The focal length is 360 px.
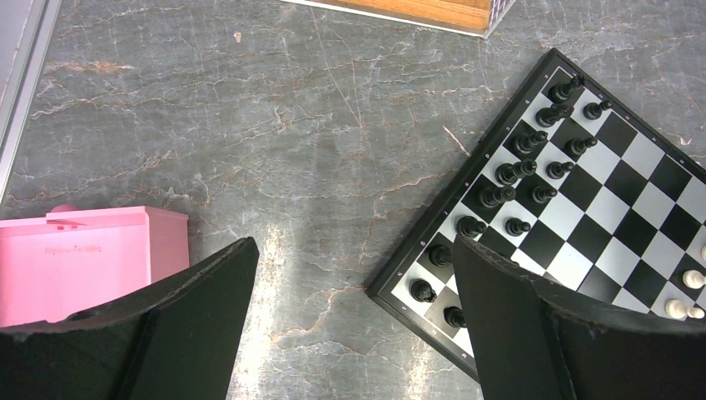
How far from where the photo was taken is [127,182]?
0.30 m

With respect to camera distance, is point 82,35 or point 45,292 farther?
point 82,35

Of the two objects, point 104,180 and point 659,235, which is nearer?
point 104,180

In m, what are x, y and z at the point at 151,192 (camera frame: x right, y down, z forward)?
(-0.174, -0.007, 0.300)

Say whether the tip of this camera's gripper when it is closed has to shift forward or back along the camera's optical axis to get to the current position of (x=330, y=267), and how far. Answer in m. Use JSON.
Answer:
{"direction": "forward", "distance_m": 0.157}

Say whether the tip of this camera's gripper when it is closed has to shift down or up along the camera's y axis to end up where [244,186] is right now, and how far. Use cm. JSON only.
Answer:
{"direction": "up", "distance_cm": 3.1}

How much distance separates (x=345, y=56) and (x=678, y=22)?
1.112 feet

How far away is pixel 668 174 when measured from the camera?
0.33 m

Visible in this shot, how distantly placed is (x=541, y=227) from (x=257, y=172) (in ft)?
0.82

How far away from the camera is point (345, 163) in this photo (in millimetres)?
316

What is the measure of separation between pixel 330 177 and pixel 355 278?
3.54 inches

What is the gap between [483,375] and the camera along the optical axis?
11.6 cm

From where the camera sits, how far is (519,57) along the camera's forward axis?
1.118 ft

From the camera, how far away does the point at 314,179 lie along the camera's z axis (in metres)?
0.31

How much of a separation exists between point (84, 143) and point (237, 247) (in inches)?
10.33

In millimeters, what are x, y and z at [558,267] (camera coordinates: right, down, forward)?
(171, 58, 306)

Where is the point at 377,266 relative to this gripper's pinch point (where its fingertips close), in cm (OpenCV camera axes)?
(1.8, 3.8, 16.1)

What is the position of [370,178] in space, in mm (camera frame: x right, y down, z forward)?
(11, -19, 317)

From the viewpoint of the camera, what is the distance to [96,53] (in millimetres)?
307

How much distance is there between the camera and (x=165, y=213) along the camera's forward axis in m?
0.26

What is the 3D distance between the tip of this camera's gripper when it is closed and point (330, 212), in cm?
16.4

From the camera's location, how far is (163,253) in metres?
0.25

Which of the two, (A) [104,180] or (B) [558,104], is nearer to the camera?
(A) [104,180]

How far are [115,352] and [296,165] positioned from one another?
0.26 meters

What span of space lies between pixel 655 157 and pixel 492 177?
6.27 inches
